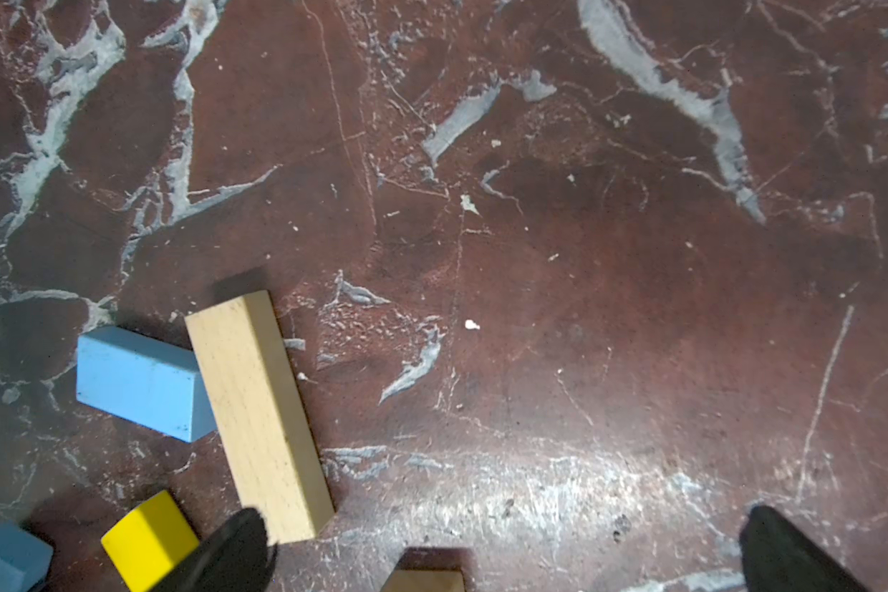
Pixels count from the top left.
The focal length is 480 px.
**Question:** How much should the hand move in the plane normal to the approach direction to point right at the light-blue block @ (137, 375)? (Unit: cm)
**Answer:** left 14.9 centimeters and down 4.0 centimeters

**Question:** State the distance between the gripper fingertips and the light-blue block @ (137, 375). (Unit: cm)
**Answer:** ~17.9 centimeters

